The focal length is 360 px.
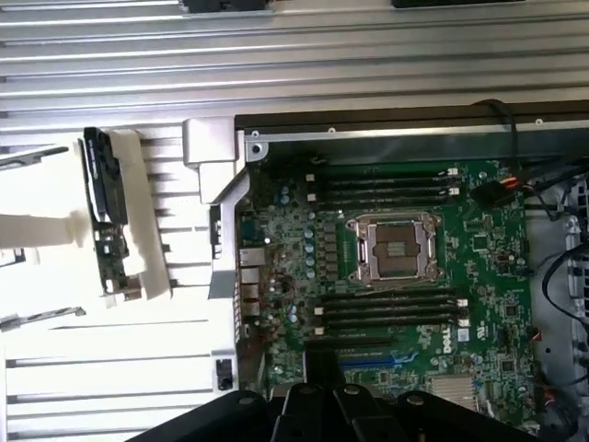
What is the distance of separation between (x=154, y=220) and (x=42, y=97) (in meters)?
0.19

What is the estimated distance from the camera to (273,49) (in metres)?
0.41

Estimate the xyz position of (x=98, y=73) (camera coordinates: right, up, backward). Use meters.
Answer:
(-0.223, 0.174, -0.409)

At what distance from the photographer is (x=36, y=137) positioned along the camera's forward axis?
1.340 feet

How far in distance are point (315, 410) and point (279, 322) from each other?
29.5 cm

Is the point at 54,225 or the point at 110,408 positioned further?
the point at 110,408

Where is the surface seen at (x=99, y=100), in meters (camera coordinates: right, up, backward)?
(-0.221, 0.142, -0.409)

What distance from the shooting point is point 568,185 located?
39.9 centimetres

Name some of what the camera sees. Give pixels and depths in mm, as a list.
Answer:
- ram (382, 196): 386 mm
- open computer case (216, 153): 236 mm
- motherboard (276, 230): 387 mm
- ribbed bench (368, 54): 410 mm
- white holder (151, 244): 398 mm

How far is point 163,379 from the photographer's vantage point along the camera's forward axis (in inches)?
15.72

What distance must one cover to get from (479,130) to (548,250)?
0.24 metres

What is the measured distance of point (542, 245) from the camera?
39.6 centimetres

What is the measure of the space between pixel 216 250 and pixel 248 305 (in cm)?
13.3

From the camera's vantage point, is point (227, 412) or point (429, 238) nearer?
point (227, 412)

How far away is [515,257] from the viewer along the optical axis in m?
0.39

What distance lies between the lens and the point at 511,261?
383 millimetres

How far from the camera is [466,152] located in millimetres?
351

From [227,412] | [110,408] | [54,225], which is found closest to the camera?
[227,412]
